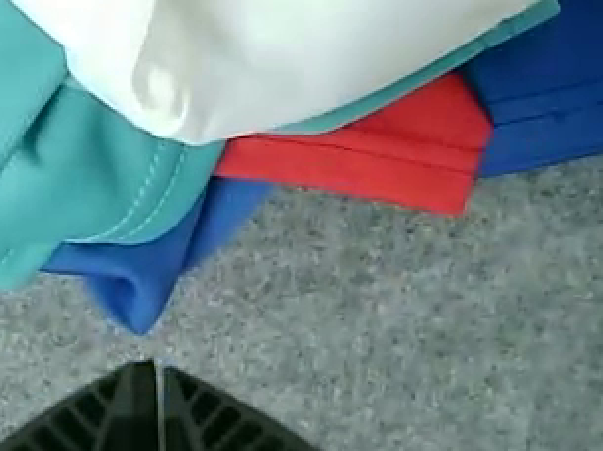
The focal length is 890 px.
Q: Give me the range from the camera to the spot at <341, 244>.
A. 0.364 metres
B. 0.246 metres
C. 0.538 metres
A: B.
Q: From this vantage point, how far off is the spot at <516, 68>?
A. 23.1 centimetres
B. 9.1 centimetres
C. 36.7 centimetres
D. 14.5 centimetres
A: A.
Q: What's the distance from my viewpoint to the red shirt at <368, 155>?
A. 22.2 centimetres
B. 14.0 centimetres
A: A.
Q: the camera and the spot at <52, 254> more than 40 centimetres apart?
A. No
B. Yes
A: A.
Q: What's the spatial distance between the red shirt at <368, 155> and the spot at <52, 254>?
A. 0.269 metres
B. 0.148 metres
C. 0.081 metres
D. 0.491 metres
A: C.
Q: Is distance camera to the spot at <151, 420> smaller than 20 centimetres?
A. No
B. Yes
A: B.
